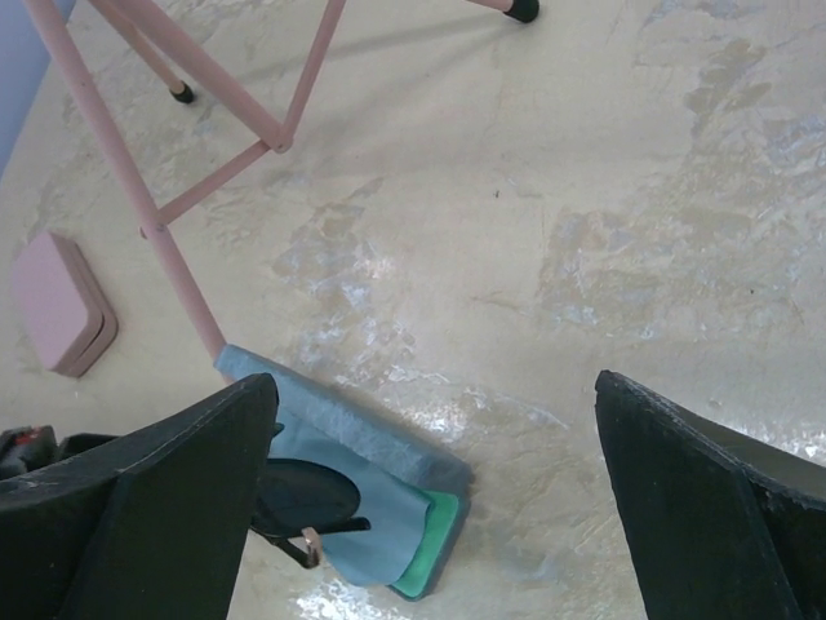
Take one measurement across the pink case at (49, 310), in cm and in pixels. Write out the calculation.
Real size ~ 8.0 cm
Opposite edges: (24, 324), (96, 285)
Apparent size = sqrt((96 - 24)**2 + (324 - 285)**2) = 82 px
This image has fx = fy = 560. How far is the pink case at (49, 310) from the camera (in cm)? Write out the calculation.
Depth = focal length * real size / apparent size = 560 * 8.0 / 82 = 54.6 cm
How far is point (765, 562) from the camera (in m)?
0.072
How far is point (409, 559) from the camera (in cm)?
32.8
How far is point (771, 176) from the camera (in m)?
0.322
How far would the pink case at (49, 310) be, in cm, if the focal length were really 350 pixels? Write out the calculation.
Depth = focal length * real size / apparent size = 350 * 8.0 / 82 = 34.1 cm
